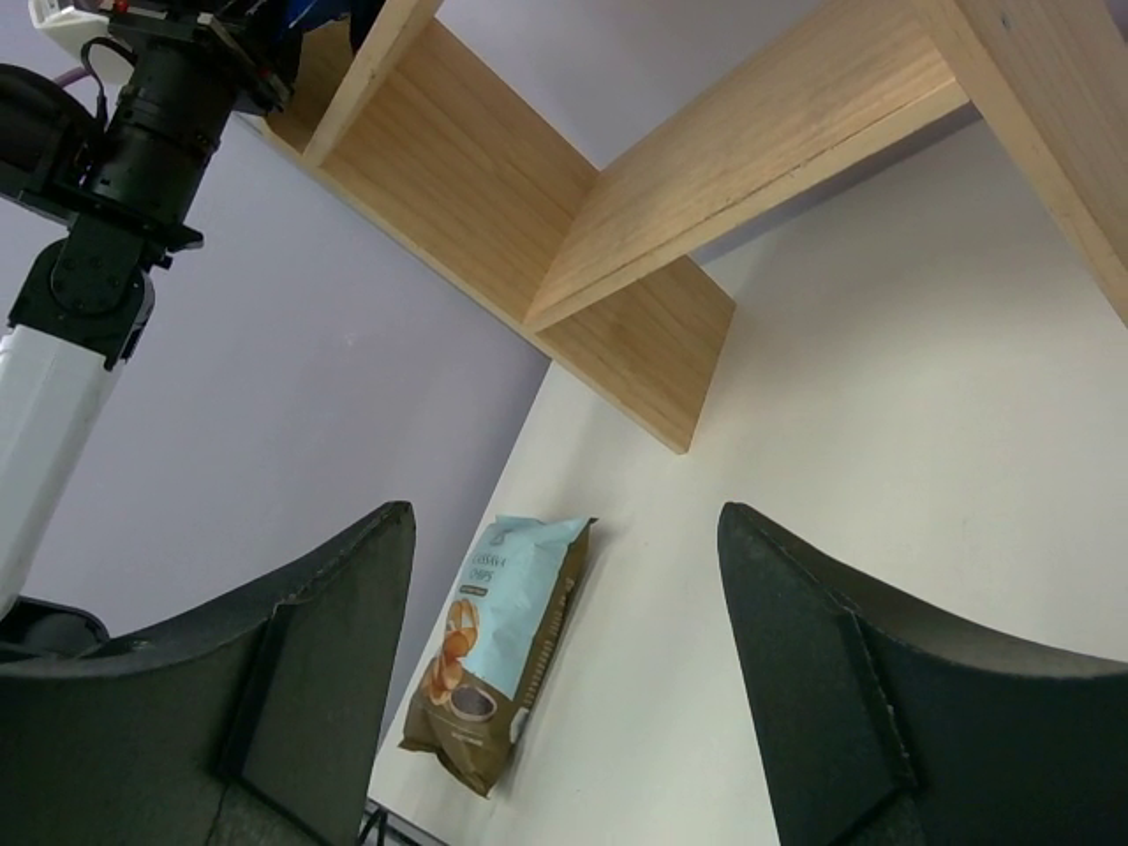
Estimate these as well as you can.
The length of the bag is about 23.7 cm.
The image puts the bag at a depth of 66.0 cm.
